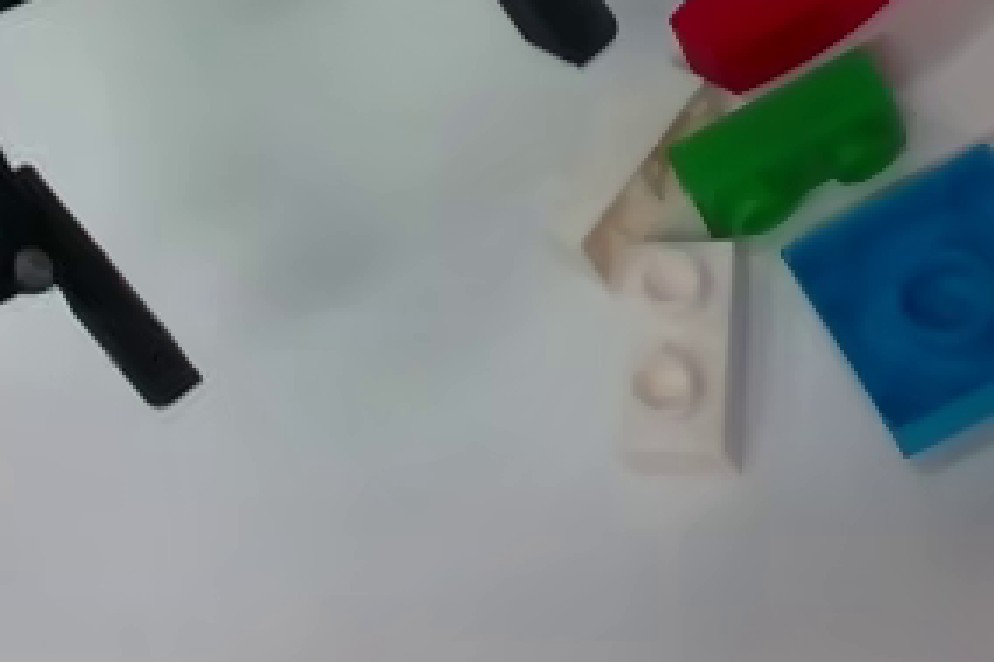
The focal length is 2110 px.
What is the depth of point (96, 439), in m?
0.341
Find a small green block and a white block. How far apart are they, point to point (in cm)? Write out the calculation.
Small green block: at (827, 127), depth ≈ 30.2 cm
White block: at (680, 285), depth ≈ 30.6 cm
Gap across the image ≈ 3.0 cm
Depth gap = 30.6 - 30.2 = 0.4 cm
Distance = √(gap across the image² + depth gap²) = √(3.0² + 0.4²) = 3.0 cm
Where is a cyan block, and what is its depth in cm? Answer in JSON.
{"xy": [960, 309], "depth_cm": 28.2}
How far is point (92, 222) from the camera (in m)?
0.364
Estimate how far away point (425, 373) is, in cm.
32.2
